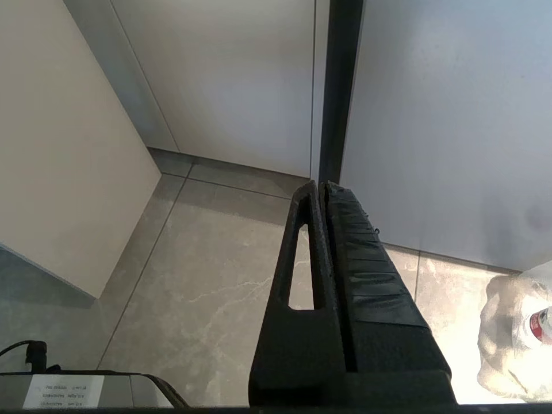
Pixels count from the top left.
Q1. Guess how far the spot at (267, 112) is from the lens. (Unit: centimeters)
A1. The spot at (267, 112) sits about 67.0 centimeters away.

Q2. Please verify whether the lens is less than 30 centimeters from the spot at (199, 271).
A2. Nope.

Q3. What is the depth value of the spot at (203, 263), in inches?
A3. Its depth is about 33.3 inches.

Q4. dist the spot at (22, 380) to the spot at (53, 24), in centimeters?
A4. They're about 47.7 centimeters apart.

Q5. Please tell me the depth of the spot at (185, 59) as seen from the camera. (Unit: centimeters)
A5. The depth is 61.5 centimeters.

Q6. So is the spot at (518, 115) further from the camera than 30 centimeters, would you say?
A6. Yep.

